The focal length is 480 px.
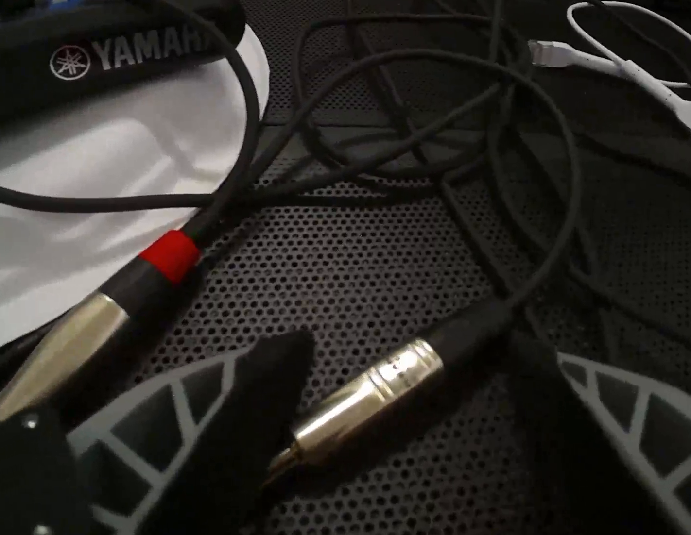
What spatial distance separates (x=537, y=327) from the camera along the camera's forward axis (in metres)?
0.127

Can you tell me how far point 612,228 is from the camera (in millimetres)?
152

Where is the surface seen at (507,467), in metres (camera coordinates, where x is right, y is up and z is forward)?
(0.037, -0.047, 0.107)

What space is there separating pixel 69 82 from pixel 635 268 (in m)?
0.188

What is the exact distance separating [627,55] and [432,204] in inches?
7.12

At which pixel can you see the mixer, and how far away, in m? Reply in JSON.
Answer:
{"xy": [17, 52], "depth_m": 0.125}

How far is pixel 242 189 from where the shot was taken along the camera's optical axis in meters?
0.152

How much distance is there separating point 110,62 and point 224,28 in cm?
3.9

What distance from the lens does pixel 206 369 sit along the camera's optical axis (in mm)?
95

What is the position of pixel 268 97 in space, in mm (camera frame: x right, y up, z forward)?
(-32, 68, 189)

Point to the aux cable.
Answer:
(514, 305)

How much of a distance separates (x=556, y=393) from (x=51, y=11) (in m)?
0.168

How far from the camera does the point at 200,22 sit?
5.54 inches

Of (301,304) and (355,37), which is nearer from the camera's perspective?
(301,304)

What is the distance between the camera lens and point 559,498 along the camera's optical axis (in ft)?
0.333

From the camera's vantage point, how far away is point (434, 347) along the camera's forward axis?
114 mm

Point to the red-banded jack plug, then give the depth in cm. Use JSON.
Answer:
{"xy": [83, 341], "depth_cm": 11.3}

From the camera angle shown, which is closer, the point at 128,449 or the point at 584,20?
the point at 128,449

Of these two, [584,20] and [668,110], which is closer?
[668,110]

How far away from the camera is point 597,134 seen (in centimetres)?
18.4

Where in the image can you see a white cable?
(643, 67)
